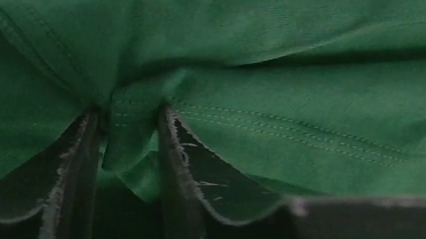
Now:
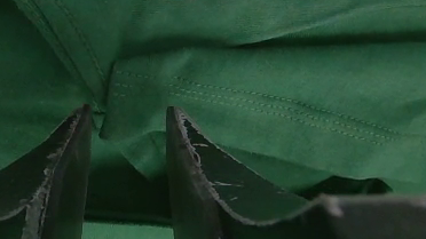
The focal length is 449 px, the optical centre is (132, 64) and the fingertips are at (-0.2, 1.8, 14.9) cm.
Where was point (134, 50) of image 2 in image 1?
[131, 76]
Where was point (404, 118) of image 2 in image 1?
[413, 138]
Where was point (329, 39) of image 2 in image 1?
[334, 57]
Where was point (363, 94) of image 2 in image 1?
[369, 114]
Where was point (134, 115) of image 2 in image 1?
[133, 140]
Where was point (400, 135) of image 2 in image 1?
[408, 155]
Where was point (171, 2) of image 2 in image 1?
[169, 23]
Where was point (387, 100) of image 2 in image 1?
[394, 119]
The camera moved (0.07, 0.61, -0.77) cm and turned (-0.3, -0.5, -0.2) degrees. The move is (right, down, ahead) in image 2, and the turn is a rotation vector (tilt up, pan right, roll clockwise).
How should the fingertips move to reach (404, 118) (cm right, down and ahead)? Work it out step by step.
In image 1: (413, 138)
Lens distortion: small
Corrected for the turn = (413, 138) rotated by (0.3, 0.5, 0.2) degrees = (418, 137)
Parallax in y = 137 − 118 = 19 px
Pixels from centre = 137 − 64 = 73 px
Depth = (focal length × move down − pixels from centre × move ahead) ÷ parallax = (449 × 0.61 − 73 × (-0.77)) ÷ 19 = (273.89 − (-56.21)) ÷ 19 = 330.1 ÷ 19 = 17.4 cm
Right of the camera ≈ 10.7 cm
Down from the camera ≈ 2.1 cm
From the fingertips = (right, down, depth) − fingertips = (10.7, 2.1, 17.4) − (-0.2, 1.8, 14.9) = (10.9, 0.3, 2.5) cm
Is that point where the fingertips would close? no
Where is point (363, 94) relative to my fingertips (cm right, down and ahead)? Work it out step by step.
In image 1: (369, 114)
Lens distortion: small
Corrected for the turn = (369, 114) rotated by (0.3, 0.5, 0.2) degrees = (374, 113)
Parallax in y = 113 − 94 = 19 px
Pixels from centre = 113 − 64 = 49 px
Depth = (focal length × move down − pixels from centre × move ahead) ÷ parallax = (449 × 0.61 − 49 × (-0.77)) ÷ 19 = (273.89 − (-37.73)) ÷ 19 = 311.62 ÷ 19 = 16.4 cm
Right of the camera = (x − centre x) × depth ÷ focal length = (363 − 132) × 16.4 ÷ 449 = 8.4 cm
Down from the camera = (y − centre y) × depth ÷ focal length = (94 − 64) × 16.4 ÷ 449 = 1.1 cm
From the fingertips = (right, down, depth) − fingertips = (8.4, 1.1, 16.4) − (-0.2, 1.8, 14.9) = (8.6, -0.7, 1.5) cm
Is that point where the fingertips would close? no
